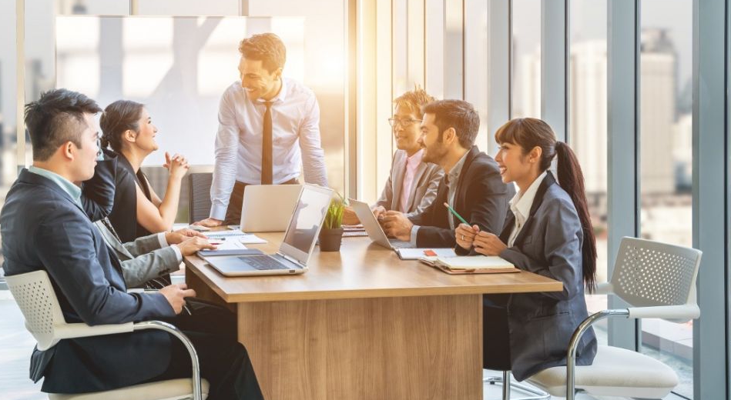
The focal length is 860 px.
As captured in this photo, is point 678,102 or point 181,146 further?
point 181,146

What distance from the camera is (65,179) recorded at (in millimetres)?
2745

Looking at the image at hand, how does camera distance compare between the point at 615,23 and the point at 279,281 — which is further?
the point at 615,23

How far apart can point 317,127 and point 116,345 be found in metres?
3.71

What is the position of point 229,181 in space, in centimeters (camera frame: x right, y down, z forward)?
(-88, -12, 557)

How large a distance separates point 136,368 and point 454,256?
49.6 inches

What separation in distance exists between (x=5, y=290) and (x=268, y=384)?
5.54 m

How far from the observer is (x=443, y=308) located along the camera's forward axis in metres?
2.85

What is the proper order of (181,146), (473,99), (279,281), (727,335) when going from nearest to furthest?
(279,281), (727,335), (473,99), (181,146)

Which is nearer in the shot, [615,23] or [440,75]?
[615,23]

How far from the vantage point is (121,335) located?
2615 millimetres

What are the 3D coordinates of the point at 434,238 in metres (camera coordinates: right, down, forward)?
(0.31, 0.17, 3.84)

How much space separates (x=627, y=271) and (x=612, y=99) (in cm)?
113

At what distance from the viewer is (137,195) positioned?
4064 mm

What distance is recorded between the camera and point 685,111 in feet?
12.0

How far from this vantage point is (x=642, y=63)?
4.05 meters

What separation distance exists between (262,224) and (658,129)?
2021mm

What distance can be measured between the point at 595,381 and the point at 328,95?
18.6 feet

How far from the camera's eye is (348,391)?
111 inches

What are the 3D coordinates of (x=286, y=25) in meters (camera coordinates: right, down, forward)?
(-0.68, -1.50, 7.39)

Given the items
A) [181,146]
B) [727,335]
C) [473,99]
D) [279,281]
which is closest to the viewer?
[279,281]

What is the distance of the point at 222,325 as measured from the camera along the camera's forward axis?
3.30 m

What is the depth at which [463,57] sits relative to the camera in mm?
5867
